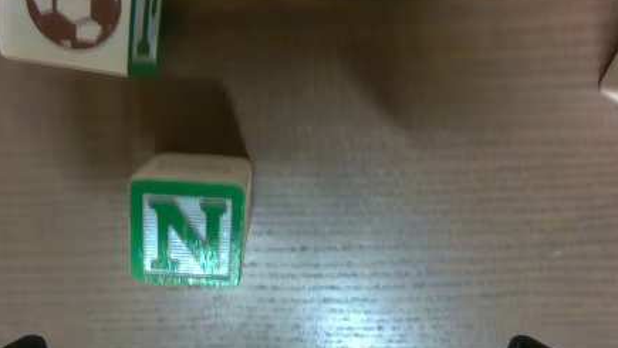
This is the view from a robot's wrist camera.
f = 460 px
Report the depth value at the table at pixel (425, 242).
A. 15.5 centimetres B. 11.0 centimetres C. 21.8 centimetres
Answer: A
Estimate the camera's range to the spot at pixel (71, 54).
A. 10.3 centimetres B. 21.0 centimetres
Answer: A
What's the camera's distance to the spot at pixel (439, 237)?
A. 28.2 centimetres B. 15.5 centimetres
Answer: B
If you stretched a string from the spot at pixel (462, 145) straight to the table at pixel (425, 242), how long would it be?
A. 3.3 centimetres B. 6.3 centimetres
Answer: A
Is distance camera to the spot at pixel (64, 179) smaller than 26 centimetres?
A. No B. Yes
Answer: B
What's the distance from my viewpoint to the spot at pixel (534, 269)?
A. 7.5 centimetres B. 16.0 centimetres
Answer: B
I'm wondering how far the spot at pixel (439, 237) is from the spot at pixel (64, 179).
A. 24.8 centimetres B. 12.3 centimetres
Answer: B
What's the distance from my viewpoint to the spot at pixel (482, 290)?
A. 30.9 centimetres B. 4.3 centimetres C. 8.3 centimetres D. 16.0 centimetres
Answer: D
